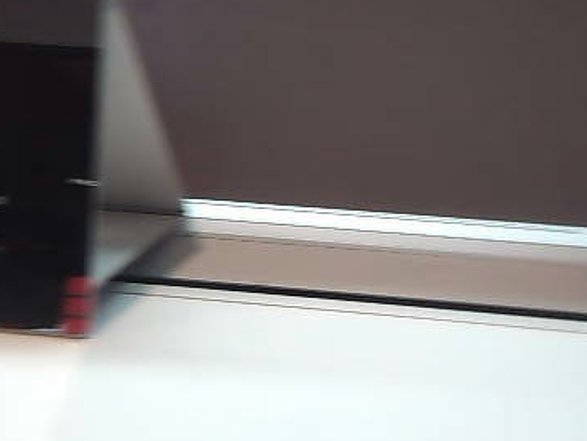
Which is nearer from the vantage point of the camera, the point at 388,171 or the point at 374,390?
the point at 374,390

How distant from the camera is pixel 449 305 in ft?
1.748

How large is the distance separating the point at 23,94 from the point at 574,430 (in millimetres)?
381

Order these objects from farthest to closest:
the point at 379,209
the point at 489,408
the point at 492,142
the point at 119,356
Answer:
the point at 379,209 > the point at 492,142 > the point at 119,356 > the point at 489,408

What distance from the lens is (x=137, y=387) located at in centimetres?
43.1

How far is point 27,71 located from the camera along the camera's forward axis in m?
0.474

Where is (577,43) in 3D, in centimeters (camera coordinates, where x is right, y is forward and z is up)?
(21.7, 56.6, 13.5)

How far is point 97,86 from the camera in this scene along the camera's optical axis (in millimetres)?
470

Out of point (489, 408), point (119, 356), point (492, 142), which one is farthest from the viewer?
point (492, 142)

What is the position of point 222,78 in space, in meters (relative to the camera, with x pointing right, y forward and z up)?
(-0.058, 0.622, 0.117)

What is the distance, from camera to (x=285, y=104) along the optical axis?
0.623 m

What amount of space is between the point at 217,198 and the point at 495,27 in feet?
0.900

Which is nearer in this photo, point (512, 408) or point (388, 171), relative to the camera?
point (512, 408)

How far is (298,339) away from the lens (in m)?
0.484

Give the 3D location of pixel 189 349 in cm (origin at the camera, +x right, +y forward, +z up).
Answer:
(-6.5, 47.1, -8.1)

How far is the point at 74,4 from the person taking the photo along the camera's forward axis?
0.464 metres

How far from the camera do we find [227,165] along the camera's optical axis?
25.69 inches

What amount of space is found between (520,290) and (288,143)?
22.6 centimetres

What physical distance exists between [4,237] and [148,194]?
0.172 m

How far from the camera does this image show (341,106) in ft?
2.021

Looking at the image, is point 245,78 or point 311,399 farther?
point 245,78

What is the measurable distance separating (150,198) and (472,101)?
28.2 centimetres

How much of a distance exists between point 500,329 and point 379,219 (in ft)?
0.596
